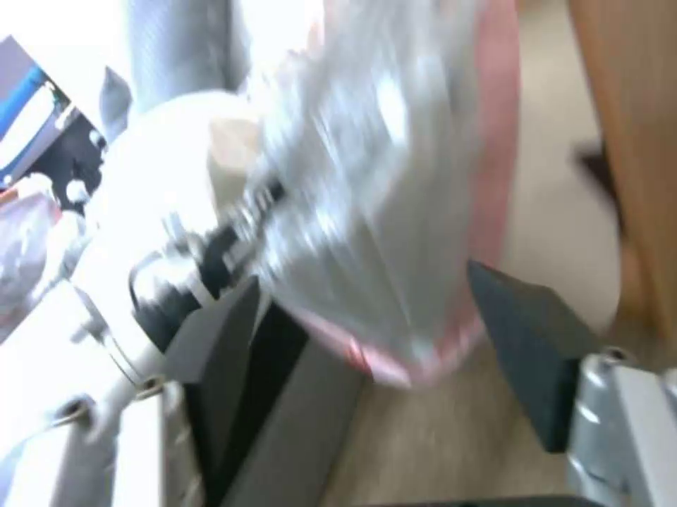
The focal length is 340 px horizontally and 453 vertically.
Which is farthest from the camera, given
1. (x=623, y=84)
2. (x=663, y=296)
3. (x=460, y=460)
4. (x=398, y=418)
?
(x=398, y=418)

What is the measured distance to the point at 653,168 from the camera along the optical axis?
413 mm

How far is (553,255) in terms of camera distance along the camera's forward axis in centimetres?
57.6

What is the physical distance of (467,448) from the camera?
585mm

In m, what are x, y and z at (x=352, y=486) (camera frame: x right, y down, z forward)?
(0.030, 0.355, 0.689)

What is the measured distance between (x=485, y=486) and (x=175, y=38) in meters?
0.806

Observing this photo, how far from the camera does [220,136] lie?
43.2 cm

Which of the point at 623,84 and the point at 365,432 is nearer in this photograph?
the point at 623,84

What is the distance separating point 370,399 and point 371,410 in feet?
0.056

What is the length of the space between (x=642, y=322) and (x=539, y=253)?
159 millimetres

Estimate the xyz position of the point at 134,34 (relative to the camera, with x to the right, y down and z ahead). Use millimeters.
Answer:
(-403, -326, 665)

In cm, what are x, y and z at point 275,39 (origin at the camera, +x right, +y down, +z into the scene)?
(-12.8, -32.8, 68.8)

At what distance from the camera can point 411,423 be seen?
0.684 metres

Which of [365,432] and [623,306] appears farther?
[365,432]

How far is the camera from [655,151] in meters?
0.412

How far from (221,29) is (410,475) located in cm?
76.4

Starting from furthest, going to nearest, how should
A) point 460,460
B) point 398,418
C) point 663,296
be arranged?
point 398,418
point 460,460
point 663,296

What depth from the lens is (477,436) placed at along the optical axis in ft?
1.907

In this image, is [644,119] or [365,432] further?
[365,432]

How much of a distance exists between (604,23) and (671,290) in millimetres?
327

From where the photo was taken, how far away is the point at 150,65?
25.79 inches

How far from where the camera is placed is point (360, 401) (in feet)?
2.493

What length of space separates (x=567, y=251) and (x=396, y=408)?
0.396m
